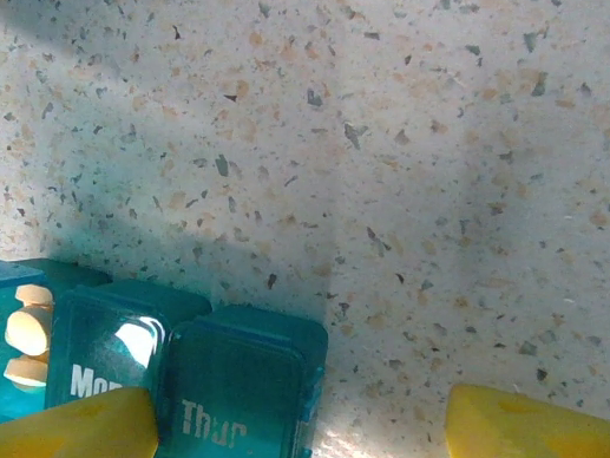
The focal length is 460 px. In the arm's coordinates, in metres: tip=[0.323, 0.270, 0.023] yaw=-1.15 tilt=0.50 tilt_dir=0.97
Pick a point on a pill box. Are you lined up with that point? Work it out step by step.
Pill box: pixel (231, 421)
Spot straight below the gripper: (298, 408)
Offset right in the picture ≈ -0.011 m
Offset up in the picture ≈ 0.000 m
Picture right, in the arm's axes = (cos(yaw), sin(yaw)) = (cos(-1.15), sin(-1.15)) = (0.408, -0.913)
Picture up, in the arm's axes = (-sin(yaw), cos(yaw)) = (0.913, 0.408)
Move = offset right * picture right + offset up * picture up = -0.011 * (0.408, -0.913) + 0.000 * (0.913, 0.408) = (-0.004, 0.010) m
New position = tip + move = (0.323, 0.270) + (-0.004, 0.010) = (0.319, 0.280) m
Distance to move = sqrt((-0.004)^2 + 0.010^2) = 0.011 m
Lined up (within 0.02 m)? 0.011 < 0.02, so yes
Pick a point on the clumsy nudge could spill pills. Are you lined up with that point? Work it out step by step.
Clumsy nudge could spill pills: pixel (27, 333)
Spot straight below the gripper: (298, 408)
Offset right in the picture ≈ -0.063 m
Offset up in the picture ≈ 0.013 m
Picture right, in the arm's axes = (cos(yaw), sin(yaw)) = (cos(-1.15), sin(-1.15)) = (0.408, -0.913)
Picture up, in the arm's axes = (-sin(yaw), cos(yaw)) = (0.913, 0.408)
Move = offset right * picture right + offset up * picture up = -0.063 * (0.408, -0.913) + 0.013 * (0.913, 0.408) = (-0.014, 0.063) m
New position = tip + move = (0.323, 0.270) + (-0.014, 0.063) = (0.309, 0.333) m
Distance to move = sqrt((-0.014)^2 + 0.063^2) = 0.065 m
Lined up (within 0.02 m)? 0.065 >= 0.02, so no
